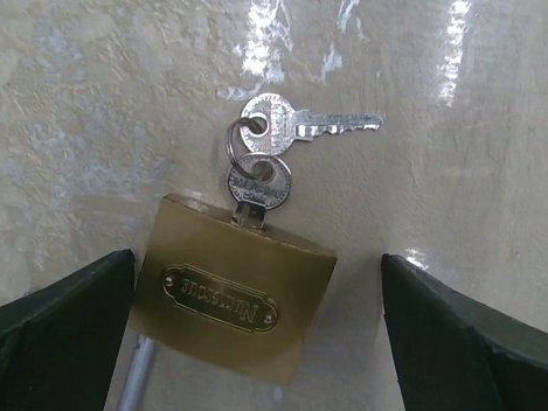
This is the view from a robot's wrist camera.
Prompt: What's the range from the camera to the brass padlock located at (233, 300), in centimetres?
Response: around 13.9 cm

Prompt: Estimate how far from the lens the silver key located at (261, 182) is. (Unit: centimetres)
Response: around 14.7 cm

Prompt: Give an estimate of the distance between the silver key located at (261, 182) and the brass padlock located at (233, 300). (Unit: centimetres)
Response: around 3.8 cm

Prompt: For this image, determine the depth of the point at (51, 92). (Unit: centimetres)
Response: around 14.4 cm

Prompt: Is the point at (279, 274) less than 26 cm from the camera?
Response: yes

